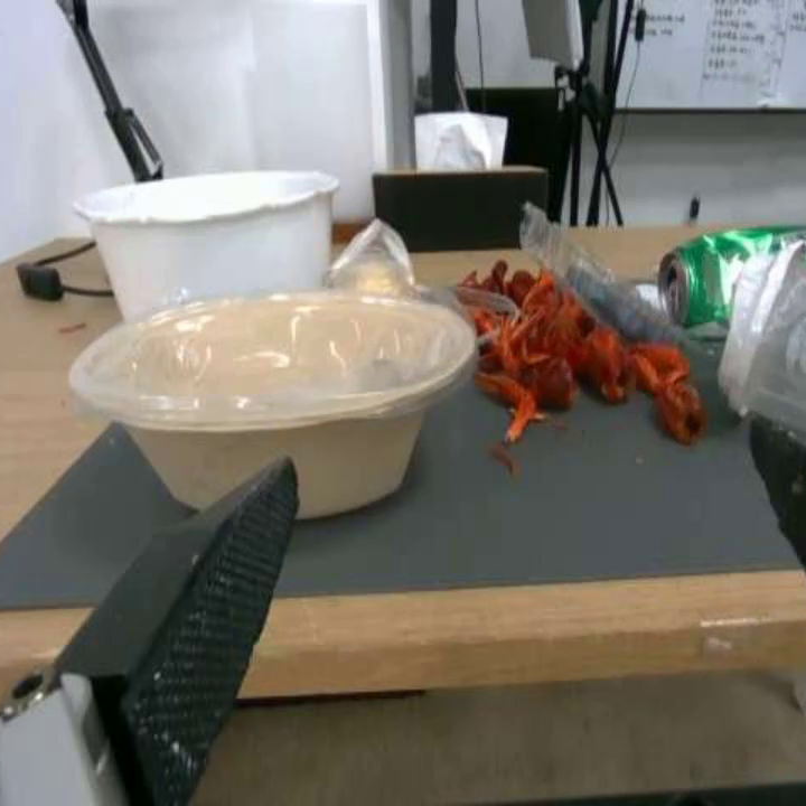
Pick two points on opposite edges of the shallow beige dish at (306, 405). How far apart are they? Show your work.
True span ≈ 15.7 cm
Opposite edges: (85, 405), (429, 405)
Span in pixels = 429 − 85 = 344 px
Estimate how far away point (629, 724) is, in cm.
111.3
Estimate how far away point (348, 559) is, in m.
0.27
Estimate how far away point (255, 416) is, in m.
0.23
